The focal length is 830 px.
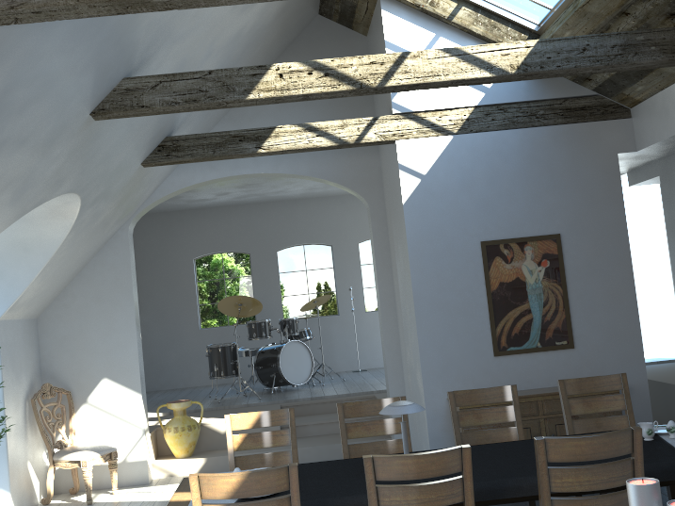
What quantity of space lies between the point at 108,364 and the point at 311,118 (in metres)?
3.36

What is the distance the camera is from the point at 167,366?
45.2 ft

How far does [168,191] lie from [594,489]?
6.16m

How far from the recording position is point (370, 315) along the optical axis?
46.0 ft

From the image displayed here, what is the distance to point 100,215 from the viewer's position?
25.3 ft

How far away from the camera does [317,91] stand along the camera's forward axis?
5.69 metres

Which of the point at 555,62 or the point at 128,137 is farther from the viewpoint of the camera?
the point at 128,137

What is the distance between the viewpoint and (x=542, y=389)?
751cm

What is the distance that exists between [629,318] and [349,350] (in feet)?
22.3

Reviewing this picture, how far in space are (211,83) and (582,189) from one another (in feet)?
12.5

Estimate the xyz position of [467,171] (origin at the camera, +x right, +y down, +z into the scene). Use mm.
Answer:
(1192, -754, 7712)

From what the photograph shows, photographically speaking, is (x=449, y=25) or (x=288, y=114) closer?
(x=449, y=25)

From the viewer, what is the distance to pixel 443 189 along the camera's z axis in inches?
303

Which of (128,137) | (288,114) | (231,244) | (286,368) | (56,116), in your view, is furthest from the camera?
(231,244)

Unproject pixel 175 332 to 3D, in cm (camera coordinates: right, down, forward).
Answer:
(-269, 131, 1381)

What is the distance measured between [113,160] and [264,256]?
7250 mm

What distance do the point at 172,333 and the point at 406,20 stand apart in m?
7.75

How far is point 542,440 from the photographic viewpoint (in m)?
3.63

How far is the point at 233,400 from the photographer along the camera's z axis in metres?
11.0

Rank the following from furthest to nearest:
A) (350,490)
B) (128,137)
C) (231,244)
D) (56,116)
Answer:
1. (231,244)
2. (128,137)
3. (56,116)
4. (350,490)

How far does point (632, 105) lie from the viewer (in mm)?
7758

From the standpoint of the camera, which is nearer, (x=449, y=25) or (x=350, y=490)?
(x=350, y=490)

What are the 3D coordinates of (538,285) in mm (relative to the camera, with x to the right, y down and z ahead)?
(1822, 298, 7679)
